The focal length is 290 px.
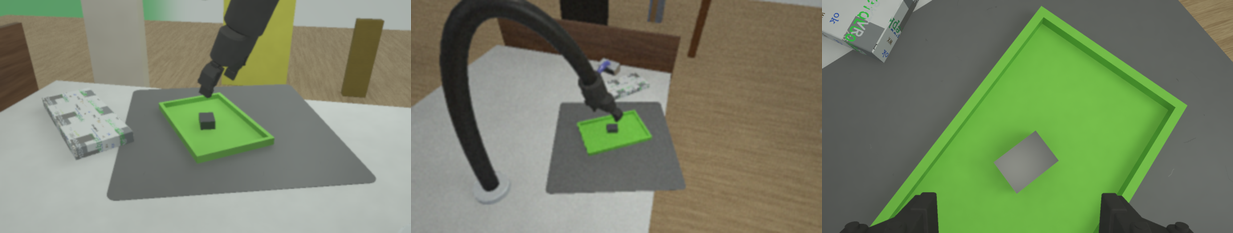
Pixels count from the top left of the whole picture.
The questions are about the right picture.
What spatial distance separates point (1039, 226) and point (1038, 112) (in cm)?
8.8

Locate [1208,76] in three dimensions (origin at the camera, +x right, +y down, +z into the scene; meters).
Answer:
(0.158, -0.034, 0.255)

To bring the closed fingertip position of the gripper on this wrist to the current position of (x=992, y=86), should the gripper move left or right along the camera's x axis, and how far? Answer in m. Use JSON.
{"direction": "left", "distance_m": 0.024}

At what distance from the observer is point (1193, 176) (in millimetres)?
238

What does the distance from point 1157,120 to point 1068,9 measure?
0.121 meters

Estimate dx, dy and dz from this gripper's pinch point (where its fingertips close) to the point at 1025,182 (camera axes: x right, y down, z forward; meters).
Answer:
(0.002, 0.002, 0.073)

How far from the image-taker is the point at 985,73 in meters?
0.243

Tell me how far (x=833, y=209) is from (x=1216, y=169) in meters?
0.300

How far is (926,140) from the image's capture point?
0.230 m

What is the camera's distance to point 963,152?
0.227 m

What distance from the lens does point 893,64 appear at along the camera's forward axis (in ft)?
0.785

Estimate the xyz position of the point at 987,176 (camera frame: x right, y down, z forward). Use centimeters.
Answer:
(-3.0, 4.6, 22.5)

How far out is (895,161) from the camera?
22.6cm

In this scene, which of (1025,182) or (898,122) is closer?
(1025,182)

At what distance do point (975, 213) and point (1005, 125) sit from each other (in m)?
0.070

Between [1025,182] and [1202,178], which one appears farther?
[1202,178]

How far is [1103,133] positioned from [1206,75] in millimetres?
108

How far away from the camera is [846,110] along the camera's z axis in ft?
0.756

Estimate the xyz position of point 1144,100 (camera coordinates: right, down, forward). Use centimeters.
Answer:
(9.8, -1.3, 24.4)

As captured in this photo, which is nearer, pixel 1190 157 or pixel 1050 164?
pixel 1050 164

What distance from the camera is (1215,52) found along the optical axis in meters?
0.259

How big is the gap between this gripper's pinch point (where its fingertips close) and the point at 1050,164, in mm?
80

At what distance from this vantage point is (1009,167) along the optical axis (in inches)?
8.29

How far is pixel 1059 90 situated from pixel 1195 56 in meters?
0.126
